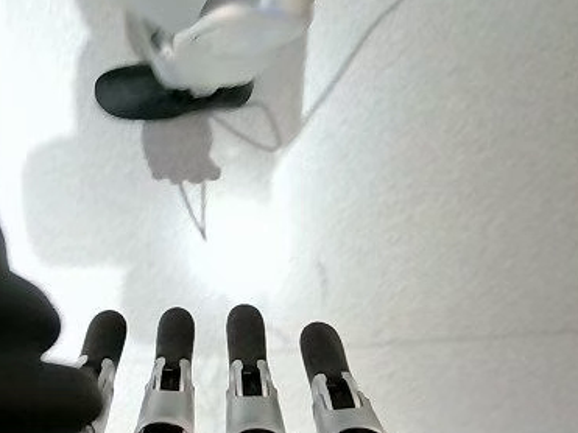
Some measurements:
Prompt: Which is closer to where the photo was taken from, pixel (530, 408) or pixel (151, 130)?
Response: Pixel (151, 130).

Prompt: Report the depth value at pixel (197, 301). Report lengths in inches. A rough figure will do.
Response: 22 inches.

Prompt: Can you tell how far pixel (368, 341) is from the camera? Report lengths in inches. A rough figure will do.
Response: 24 inches.

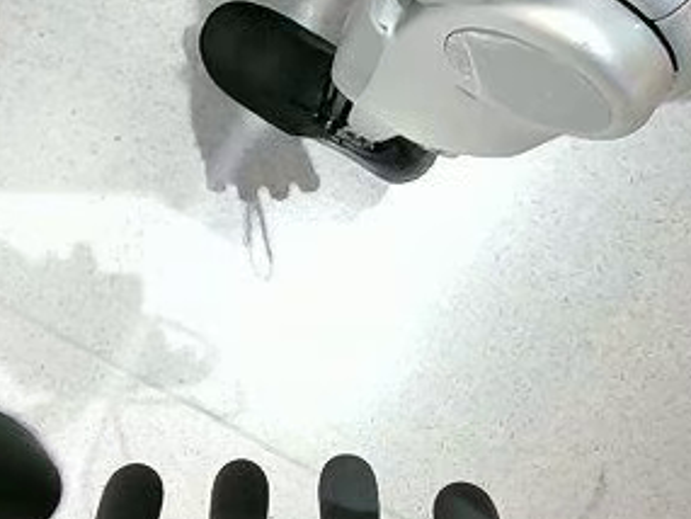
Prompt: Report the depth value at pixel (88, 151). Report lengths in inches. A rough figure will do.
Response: 21 inches.

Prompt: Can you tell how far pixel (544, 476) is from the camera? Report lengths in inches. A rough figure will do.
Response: 23 inches.

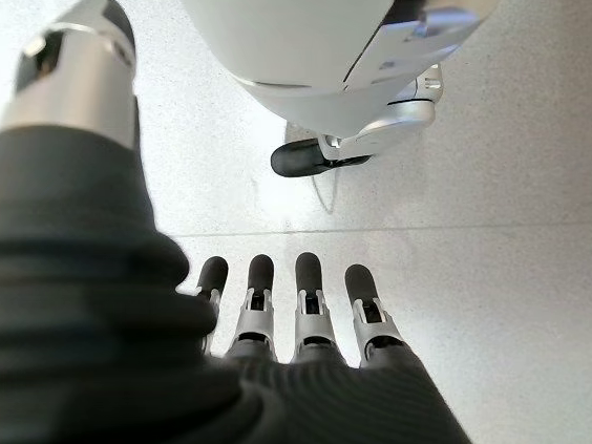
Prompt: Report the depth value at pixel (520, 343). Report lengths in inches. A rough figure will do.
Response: 17 inches.

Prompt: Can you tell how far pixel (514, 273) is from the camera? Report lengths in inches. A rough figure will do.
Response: 16 inches.

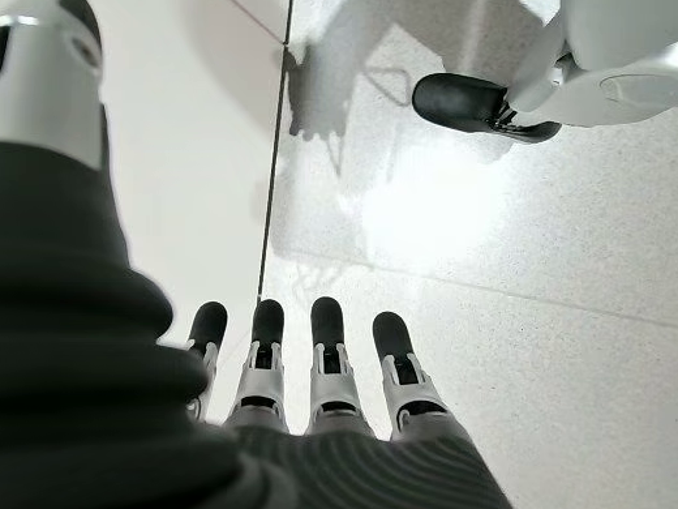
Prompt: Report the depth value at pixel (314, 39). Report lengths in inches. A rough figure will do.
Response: 22 inches.

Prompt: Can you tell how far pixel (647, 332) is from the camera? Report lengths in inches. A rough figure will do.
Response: 24 inches.

